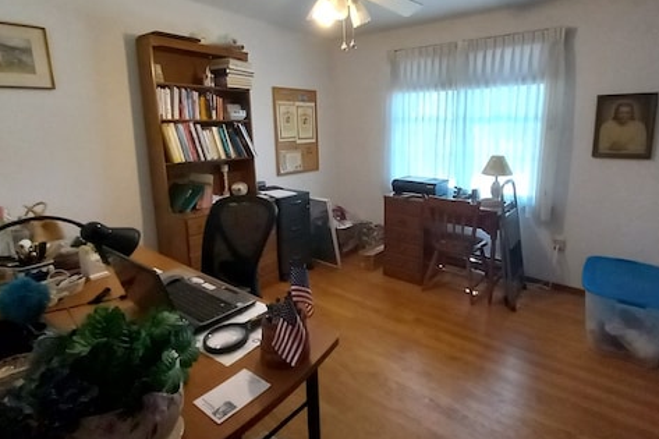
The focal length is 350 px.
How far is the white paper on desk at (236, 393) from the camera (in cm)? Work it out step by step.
Endpoints: (204, 414), (257, 375)
Real size ≈ 16.1 cm
Apparent size = √((257 − 204)² + (414 − 375)²) = 66 px
Distance = focal length × real size / apparent size = 350 × 16.1 / 66 = 85.4 cm
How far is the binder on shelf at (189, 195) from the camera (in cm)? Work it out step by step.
Endpoints: (169, 193), (203, 193)
Real size ≈ 26.6 cm
Apparent size = 203 − 169 = 34 px
Distance = focal length × real size / apparent size = 350 × 26.6 / 34 = 273.8 cm
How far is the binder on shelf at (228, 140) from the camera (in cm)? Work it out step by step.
Endpoints: (224, 124), (233, 158)
Real size ≈ 29.1 cm
Apparent size = √((233 − 224)² + (158 − 124)²) = 35 px
Distance = focal length × real size / apparent size = 350 × 29.1 / 35 = 291.0 cm
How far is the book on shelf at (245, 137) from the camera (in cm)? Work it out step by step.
Endpoints: (237, 121), (251, 158)
Real size ≈ 33.1 cm
Apparent size = √((251 − 237)² + (158 − 121)²) = 40 px
Distance = focal length × real size / apparent size = 350 × 33.1 / 40 = 289.6 cm
